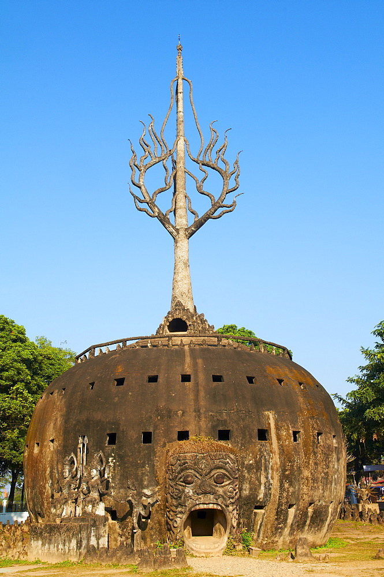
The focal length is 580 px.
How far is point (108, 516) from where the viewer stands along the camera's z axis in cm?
2425

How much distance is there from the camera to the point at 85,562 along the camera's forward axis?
22344 millimetres

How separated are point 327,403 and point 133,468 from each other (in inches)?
427

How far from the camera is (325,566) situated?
21.5 meters

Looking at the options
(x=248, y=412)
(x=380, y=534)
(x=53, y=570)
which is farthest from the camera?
(x=380, y=534)

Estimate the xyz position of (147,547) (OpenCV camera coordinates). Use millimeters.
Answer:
(-1618, 9444, 21094)

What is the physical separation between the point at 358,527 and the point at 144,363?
20087 millimetres

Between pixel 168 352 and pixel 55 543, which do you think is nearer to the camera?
pixel 55 543

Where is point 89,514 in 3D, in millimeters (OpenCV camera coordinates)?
(-4242, 9383, 24062)

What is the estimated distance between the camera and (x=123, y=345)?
2952 centimetres

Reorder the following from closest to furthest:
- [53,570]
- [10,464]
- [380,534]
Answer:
1. [53,570]
2. [380,534]
3. [10,464]

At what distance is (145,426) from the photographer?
2478 cm

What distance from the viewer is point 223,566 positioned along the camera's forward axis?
20656 millimetres

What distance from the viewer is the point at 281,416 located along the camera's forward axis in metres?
26.1

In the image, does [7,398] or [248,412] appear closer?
[248,412]

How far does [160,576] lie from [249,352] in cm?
1255

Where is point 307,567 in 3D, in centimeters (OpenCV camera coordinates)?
(421, 1019, 2116)

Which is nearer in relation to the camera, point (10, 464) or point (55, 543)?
point (55, 543)

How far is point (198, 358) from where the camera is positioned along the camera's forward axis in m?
27.1

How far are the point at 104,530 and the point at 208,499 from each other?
14.9ft

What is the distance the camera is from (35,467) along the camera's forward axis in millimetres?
27438

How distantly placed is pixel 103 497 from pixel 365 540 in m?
15.0

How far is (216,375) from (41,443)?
354 inches
